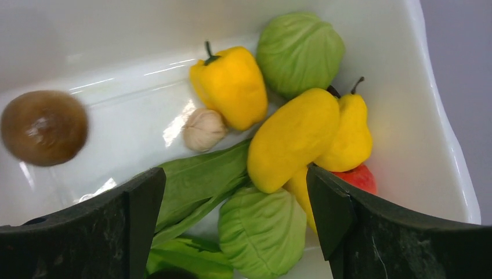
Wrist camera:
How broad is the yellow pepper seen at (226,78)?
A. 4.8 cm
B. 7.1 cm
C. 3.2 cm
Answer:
B.
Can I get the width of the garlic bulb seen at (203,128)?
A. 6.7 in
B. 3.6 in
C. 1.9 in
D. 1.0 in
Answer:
C.
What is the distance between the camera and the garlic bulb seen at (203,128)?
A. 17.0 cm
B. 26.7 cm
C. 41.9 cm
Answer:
B.
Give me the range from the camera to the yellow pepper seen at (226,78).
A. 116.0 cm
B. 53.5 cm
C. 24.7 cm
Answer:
C.
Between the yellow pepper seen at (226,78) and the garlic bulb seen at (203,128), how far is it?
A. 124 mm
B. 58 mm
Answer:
B.
